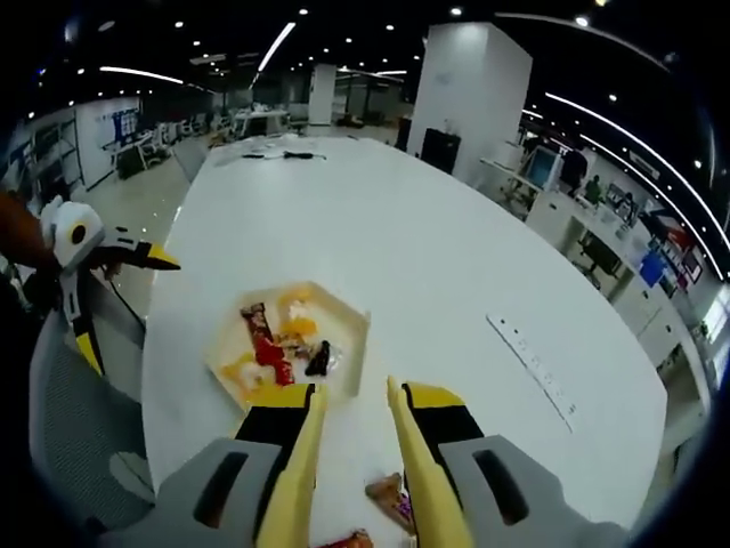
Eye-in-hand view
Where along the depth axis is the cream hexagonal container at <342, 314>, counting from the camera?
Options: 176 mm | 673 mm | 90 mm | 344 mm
344 mm
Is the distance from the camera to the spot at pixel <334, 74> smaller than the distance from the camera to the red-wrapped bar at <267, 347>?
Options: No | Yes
No
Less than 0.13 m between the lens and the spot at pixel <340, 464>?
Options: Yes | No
No
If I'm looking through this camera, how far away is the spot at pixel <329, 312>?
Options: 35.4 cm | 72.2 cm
35.4 cm
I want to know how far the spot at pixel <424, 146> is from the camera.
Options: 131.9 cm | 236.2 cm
236.2 cm
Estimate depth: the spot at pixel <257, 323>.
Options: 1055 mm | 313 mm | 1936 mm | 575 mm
313 mm
